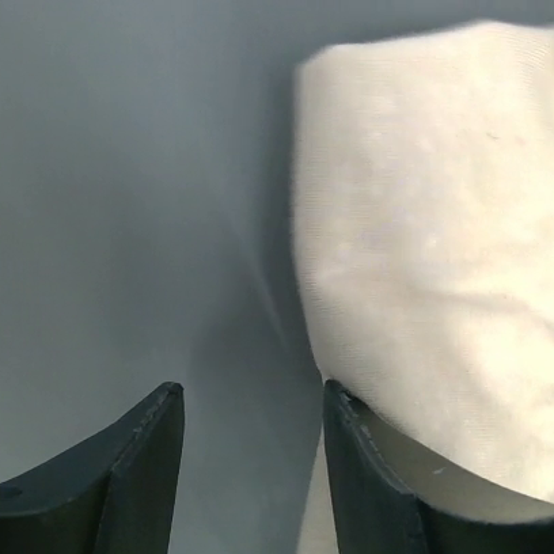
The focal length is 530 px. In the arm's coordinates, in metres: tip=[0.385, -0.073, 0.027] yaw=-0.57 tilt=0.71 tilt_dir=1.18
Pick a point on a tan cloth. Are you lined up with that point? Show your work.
Tan cloth: at (486, 163)
Spot straight below the gripper: (256, 384)
Offset right in the image ≈ 0.060 m
Offset up in the image ≈ 0.062 m
Image right, in the arm's axes = (cos(yaw), sin(yaw)) = (cos(-0.57), sin(-0.57)) = (0.842, -0.540)
Image up, in the arm's axes = (-sin(yaw), cos(yaw)) = (0.540, 0.842)
Move = offset right × image right + offset up × image up = 0.060 × (0.842, -0.540) + 0.062 × (0.540, 0.842) = (0.084, 0.020) m
New position = tip + move = (0.385, -0.073) + (0.084, 0.020) = (0.469, -0.053) m
Distance to move = √(0.084² + 0.020²) = 0.086 m
Lined up (within 0.02 m)? 0.086 ≥ 0.02, so no
